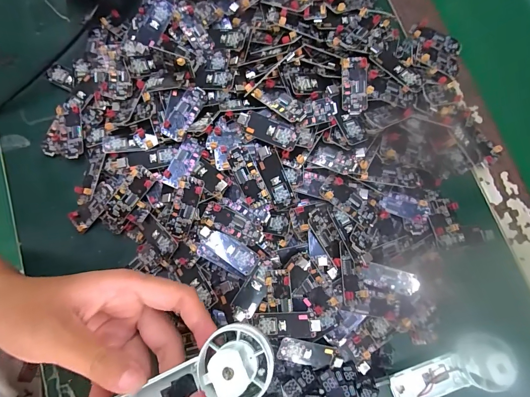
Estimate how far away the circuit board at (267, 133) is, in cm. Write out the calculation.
Endpoints: (237, 118), (297, 141)
Real span ≈ 5.1 cm
Apparent span = sqrt((297 - 237)^2 + (141 - 118)^2) = 64 px
Focal length ≈ 310 px
Depth = focal length * real span / apparent span = 310 * 5.1 / 64 = 24.7 cm
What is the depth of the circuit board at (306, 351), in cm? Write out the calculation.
Endpoints: (279, 348), (343, 362)
Real span ≈ 5.1 cm
Apparent span = sqrt((343 - 279)^2 + (362 - 348)^2) = 66 px
Depth = focal length * real span / apparent span = 310 * 5.1 / 66 = 24.0 cm
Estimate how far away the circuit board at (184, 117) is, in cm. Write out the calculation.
Endpoints: (197, 86), (165, 136)
Real span ≈ 5.0 cm
Apparent span = sqrt((197 - 165)^2 + (136 - 86)^2) = 59 px
Depth = focal length * real span / apparent span = 310 * 5.0 / 59 = 26.3 cm
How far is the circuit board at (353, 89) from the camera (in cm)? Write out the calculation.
Endpoints: (354, 57), (354, 115)
Real span ≈ 4.7 cm
Apparent span = 115 - 57 = 58 px
Depth = focal length * real span / apparent span = 310 * 4.7 / 58 = 25.1 cm
